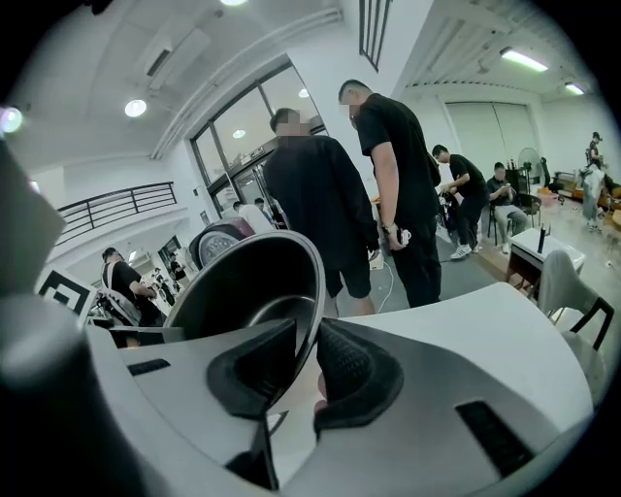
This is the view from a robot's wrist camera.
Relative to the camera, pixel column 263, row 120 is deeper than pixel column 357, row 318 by 215.5 cm.
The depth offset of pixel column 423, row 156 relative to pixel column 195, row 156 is -272.0 cm.
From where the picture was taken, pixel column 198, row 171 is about 332.7 cm away.
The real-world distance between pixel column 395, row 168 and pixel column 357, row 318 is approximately 63.5 cm.
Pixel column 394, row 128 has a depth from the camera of 49.2 cm.
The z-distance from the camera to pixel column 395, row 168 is 53.8 cm.
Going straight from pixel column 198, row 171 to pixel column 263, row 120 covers 232.7 cm.
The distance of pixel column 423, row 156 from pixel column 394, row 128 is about 19.7 cm.
